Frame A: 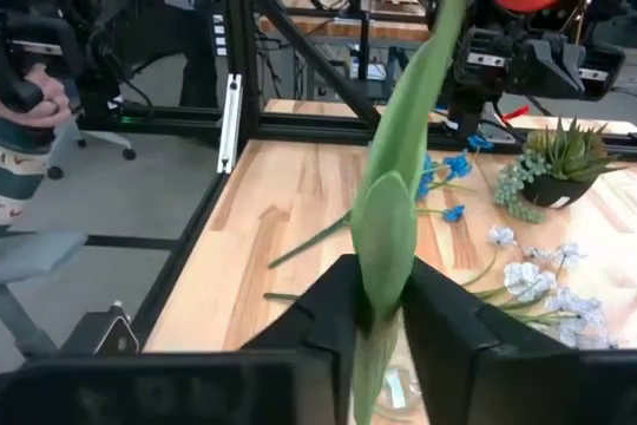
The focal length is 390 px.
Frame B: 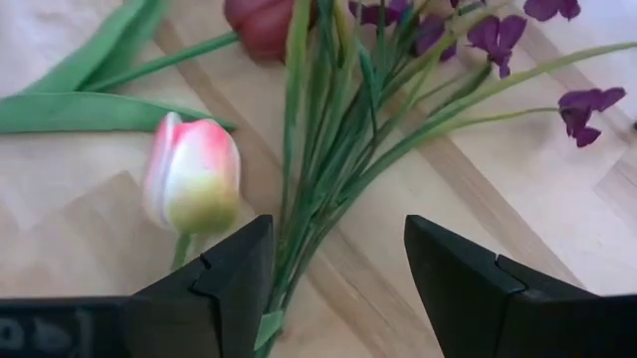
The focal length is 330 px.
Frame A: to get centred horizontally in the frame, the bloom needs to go left.
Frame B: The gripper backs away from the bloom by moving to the right.
